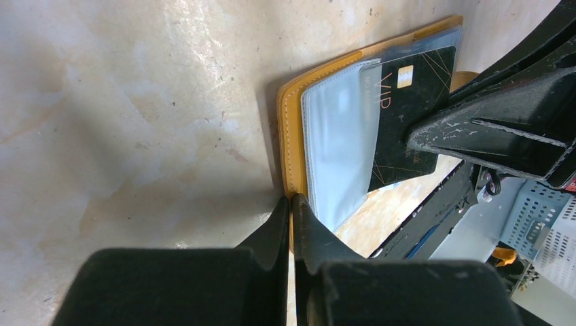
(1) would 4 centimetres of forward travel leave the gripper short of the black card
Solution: yes
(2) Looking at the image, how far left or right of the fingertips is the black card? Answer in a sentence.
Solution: Taken left-right from the claw, the black card is located 6.0 centimetres right.
